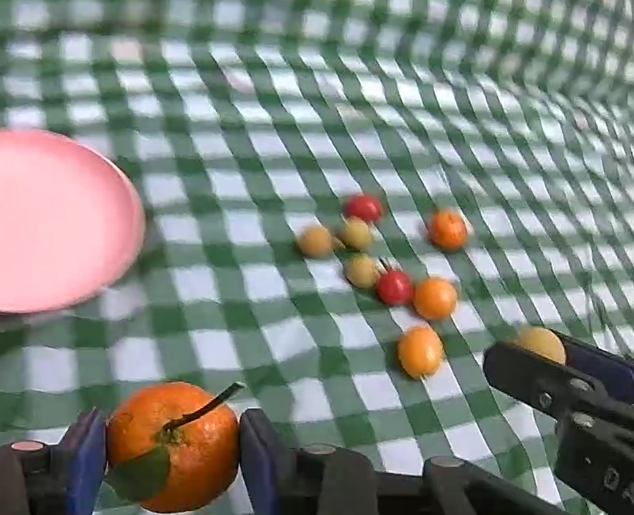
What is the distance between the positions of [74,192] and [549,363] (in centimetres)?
40.1

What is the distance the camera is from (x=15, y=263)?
39.9 centimetres

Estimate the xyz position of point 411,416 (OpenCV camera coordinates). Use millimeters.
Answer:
(76, 119, 435)

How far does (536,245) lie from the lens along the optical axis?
64.6 cm

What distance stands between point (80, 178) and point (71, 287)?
0.119 meters

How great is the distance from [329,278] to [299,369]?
0.340 ft

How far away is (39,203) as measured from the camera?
0.446 meters

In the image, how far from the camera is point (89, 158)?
19.00 inches

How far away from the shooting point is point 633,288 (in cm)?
66.9

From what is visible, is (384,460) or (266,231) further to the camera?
(266,231)

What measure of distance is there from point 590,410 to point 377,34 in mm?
705

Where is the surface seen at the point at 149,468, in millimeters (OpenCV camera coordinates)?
(-37, 49, 125)

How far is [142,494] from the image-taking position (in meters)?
0.126

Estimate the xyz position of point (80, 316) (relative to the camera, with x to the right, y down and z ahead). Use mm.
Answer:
(-168, 43, 396)

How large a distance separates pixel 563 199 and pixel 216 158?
0.469 meters

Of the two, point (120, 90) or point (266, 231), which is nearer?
point (266, 231)

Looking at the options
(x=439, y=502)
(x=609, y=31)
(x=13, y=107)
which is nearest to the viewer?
(x=439, y=502)

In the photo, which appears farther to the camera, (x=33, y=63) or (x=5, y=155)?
(x=33, y=63)

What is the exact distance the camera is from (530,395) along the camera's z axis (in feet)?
0.692

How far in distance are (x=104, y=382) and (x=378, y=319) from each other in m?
0.232

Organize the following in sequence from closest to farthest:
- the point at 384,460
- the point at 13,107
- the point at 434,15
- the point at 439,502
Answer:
1. the point at 439,502
2. the point at 384,460
3. the point at 13,107
4. the point at 434,15

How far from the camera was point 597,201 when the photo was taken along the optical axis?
77.2cm

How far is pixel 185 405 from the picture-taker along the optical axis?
138 millimetres
